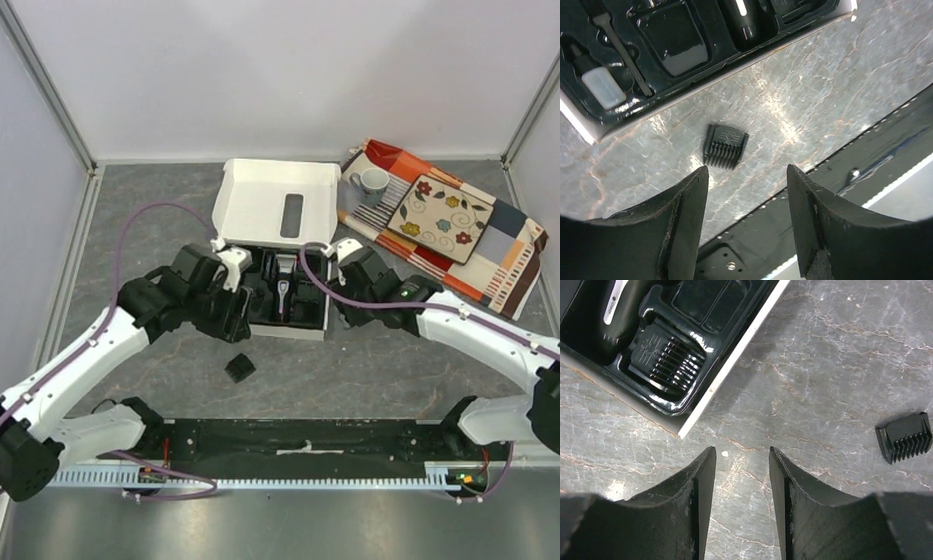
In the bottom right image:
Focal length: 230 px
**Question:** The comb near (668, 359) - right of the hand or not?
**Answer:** nope

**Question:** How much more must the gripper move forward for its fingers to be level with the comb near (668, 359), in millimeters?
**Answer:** approximately 73 mm

